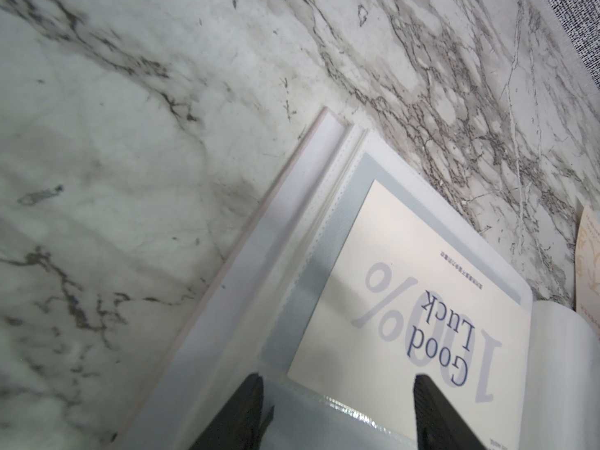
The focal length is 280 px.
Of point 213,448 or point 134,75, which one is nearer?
point 213,448

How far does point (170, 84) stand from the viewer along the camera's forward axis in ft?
0.380

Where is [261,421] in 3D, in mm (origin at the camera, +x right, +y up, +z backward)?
(-12, -63, -94)

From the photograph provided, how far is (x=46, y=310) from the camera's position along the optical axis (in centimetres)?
8.8

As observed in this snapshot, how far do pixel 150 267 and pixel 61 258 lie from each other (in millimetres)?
22

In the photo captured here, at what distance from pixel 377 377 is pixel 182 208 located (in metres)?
0.102

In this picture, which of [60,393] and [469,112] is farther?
[469,112]

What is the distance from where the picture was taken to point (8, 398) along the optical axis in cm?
8.1

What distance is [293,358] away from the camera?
10.3 centimetres

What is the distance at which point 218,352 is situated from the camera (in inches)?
3.94

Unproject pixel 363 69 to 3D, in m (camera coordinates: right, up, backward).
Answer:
(0.040, 0.088, -0.164)

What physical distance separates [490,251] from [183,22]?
197mm

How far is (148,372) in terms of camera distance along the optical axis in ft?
0.307

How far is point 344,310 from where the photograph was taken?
0.115 m

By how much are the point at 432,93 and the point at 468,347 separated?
16.0cm

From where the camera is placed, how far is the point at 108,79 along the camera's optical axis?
0.107m

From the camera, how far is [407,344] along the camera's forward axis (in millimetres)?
123

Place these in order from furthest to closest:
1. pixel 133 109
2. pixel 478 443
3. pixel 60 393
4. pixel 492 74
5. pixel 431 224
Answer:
pixel 492 74 → pixel 431 224 → pixel 133 109 → pixel 60 393 → pixel 478 443

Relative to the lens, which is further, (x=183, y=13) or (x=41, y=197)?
(x=183, y=13)

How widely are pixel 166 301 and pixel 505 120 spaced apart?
0.286 m

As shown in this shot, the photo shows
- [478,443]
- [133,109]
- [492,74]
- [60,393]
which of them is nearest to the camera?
[478,443]

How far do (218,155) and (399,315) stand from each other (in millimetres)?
105

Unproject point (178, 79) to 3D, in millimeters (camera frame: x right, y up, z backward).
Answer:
(-47, 54, -117)
